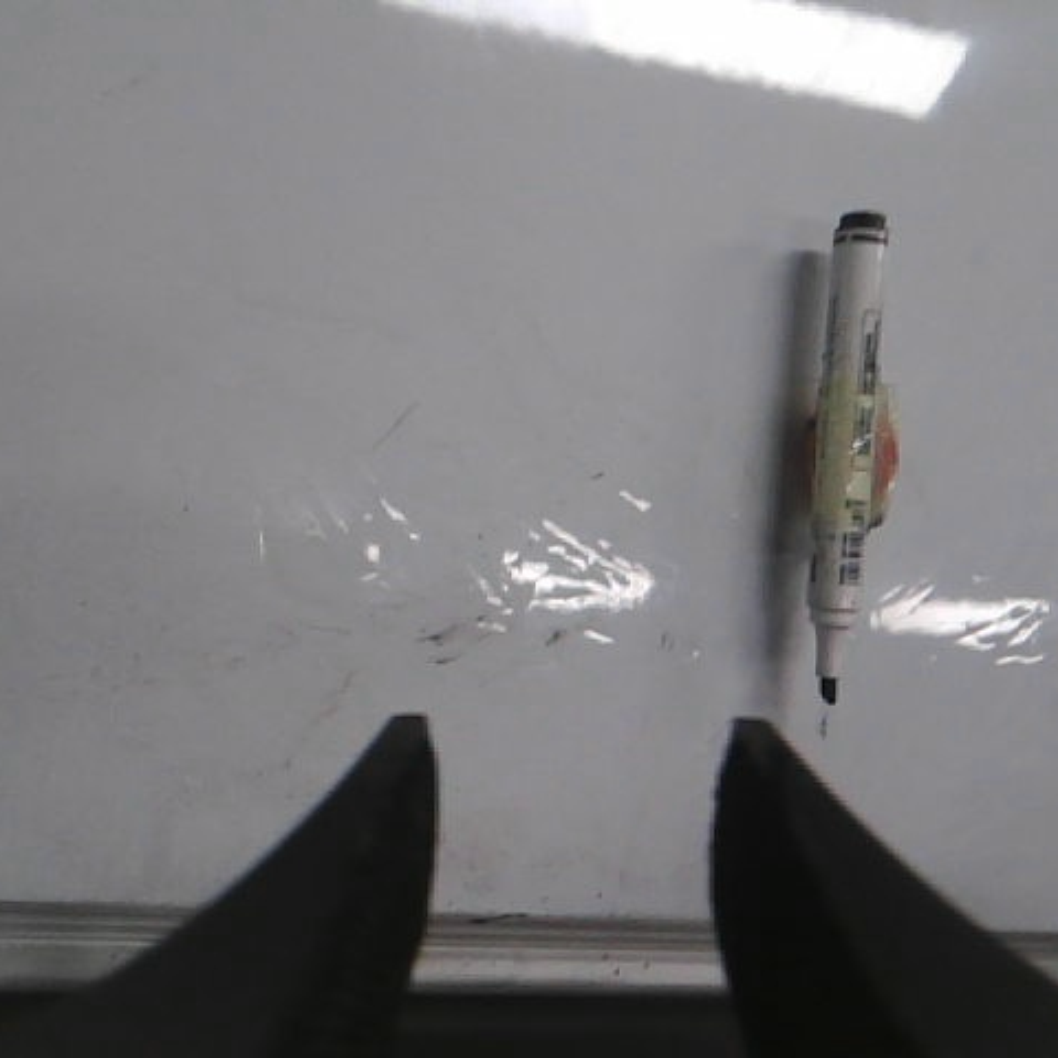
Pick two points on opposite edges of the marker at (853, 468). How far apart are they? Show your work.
Real span: about 12.0 cm
Opposite edges: (842, 647), (871, 212)
Apparent span = sqrt((871 - 842)^2 + (647 - 212)^2) = 436 px
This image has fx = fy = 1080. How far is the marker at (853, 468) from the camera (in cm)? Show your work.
Depth = focal length * real span / apparent span = 1080 * 12.0 / 436 = 29.7 cm
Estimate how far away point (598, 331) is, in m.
0.293
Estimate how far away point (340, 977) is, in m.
0.073
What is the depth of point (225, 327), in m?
0.263
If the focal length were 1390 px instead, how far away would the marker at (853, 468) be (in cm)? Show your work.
Depth = focal length * real span / apparent span = 1390 * 12.0 / 436 = 38.3 cm
